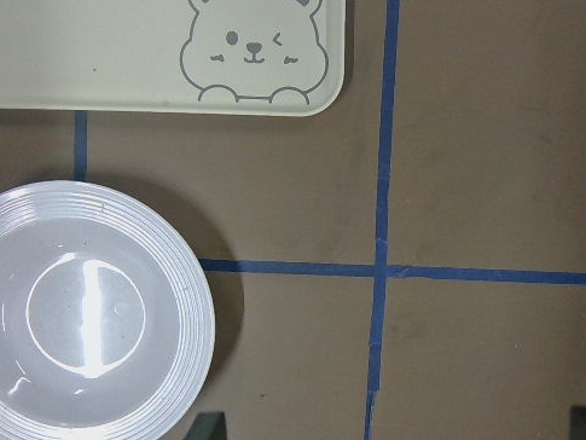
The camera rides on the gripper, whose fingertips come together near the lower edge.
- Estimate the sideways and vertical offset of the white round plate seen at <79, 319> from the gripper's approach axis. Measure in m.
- left by 0.236 metres / down by 0.057 metres
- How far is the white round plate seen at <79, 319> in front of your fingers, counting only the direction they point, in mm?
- ~292 millimetres
